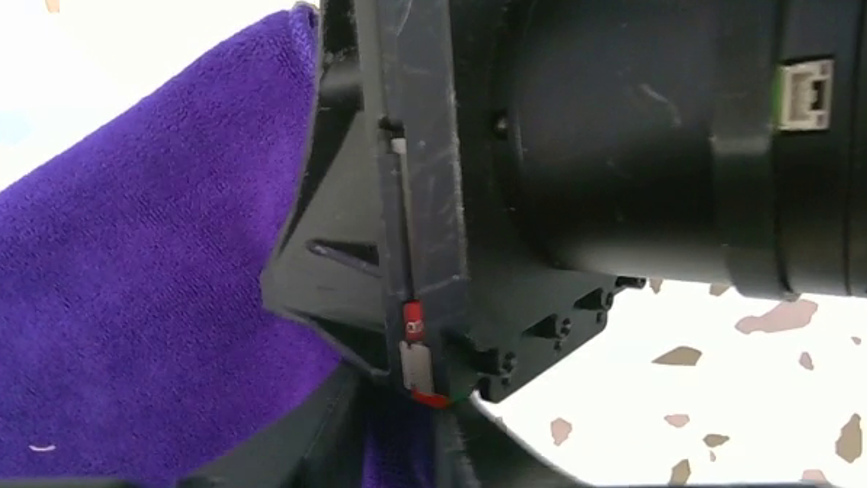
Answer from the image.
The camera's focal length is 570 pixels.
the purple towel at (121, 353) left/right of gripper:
Left.
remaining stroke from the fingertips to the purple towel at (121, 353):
16 millimetres.
